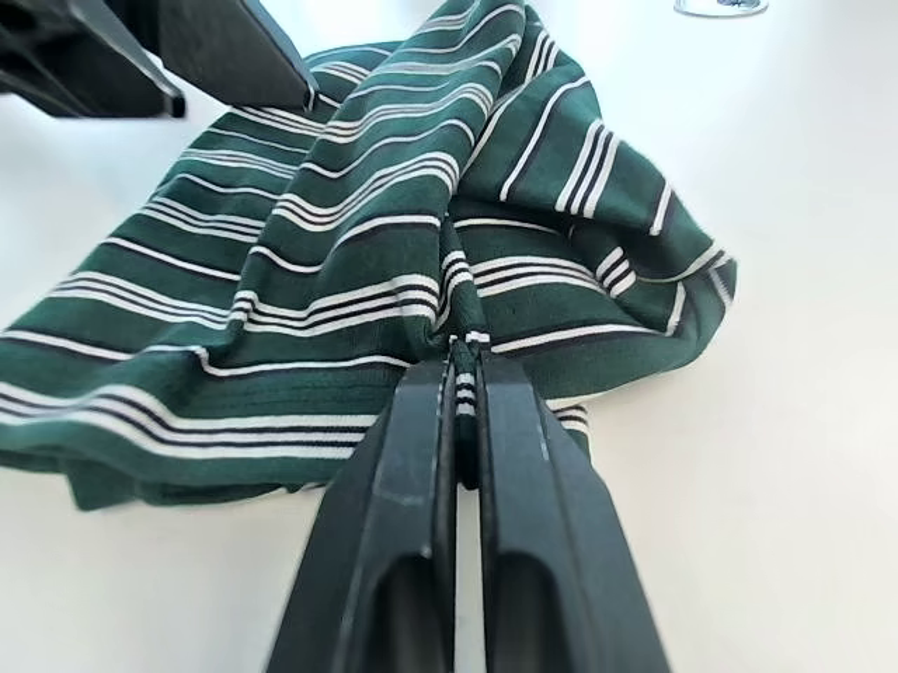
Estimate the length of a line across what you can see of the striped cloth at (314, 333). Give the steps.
True size ≈ 18.7 cm
Endpoints: (75, 494), (613, 133)
Size in pixels = sqrt((613 - 75)^2 + (494 - 133)^2) = 648 px
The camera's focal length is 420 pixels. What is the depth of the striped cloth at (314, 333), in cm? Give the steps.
Depth = focal length * true size / size in pixels = 420 * 18.7 / 648 = 12.1 cm
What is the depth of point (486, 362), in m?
0.090
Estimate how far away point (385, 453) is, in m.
0.063
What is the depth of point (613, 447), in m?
0.101
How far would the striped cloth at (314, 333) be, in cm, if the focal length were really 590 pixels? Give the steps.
Depth = focal length * true size / size in pixels = 590 * 18.7 / 648 = 17.0 cm
